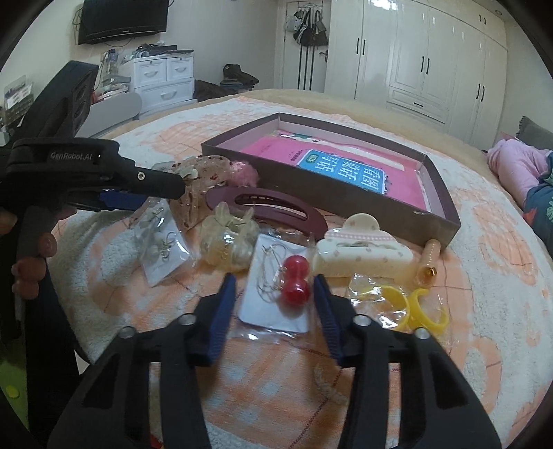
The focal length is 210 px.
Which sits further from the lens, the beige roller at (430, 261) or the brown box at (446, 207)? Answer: The more distant is the brown box.
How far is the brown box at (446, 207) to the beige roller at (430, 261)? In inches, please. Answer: approx 4 in
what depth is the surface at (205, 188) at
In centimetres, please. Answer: 17 cm or so.
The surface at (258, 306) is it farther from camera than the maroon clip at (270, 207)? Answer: No.
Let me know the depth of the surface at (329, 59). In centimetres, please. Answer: It's about 194 cm away.
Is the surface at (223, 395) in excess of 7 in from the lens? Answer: No.
